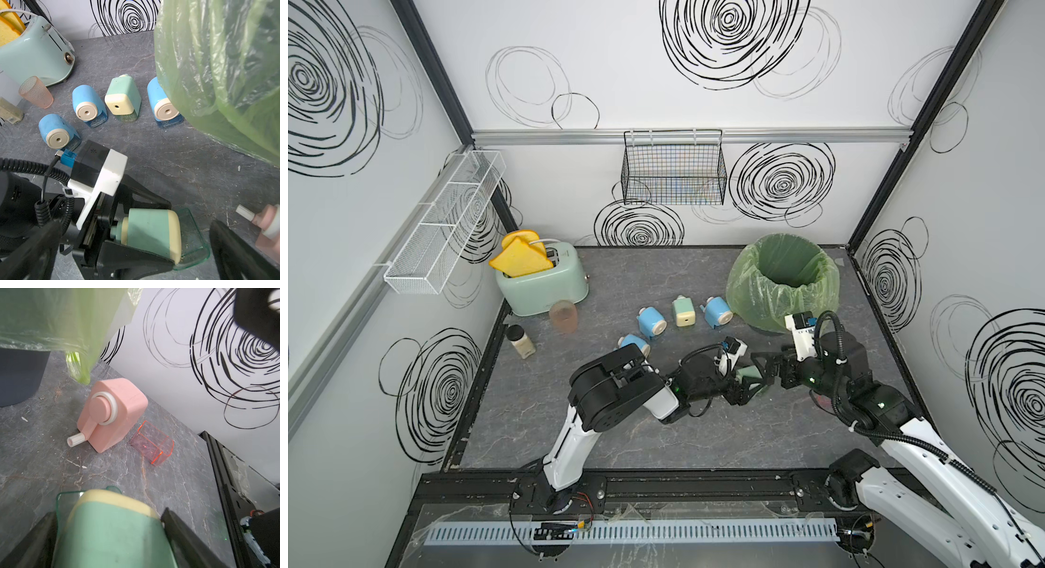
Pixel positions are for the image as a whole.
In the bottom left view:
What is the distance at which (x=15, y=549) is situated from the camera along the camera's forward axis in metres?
0.055

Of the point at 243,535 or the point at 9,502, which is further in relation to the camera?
the point at 243,535

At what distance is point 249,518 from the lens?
28.0cm

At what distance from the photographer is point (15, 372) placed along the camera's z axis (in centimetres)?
13.8

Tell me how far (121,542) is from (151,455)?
20.1cm

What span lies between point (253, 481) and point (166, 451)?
0.974 ft

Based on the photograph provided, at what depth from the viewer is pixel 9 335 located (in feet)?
0.258

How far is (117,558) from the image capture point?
0.218ft

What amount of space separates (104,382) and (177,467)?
20.6 centimetres

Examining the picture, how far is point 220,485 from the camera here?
35.4 centimetres

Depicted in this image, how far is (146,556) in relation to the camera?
7.4cm

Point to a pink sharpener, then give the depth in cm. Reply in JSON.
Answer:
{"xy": [112, 414], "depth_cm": 16.6}

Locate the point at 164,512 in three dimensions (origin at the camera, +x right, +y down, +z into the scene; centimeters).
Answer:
(1.3, 4.7, 9.6)

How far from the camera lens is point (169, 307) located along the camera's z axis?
0.427 metres

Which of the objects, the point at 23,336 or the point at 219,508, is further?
the point at 219,508

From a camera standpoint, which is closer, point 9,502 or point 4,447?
point 9,502

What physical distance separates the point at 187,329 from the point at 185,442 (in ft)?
0.907

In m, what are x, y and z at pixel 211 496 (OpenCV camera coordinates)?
(0.121, 0.114, 0.308)
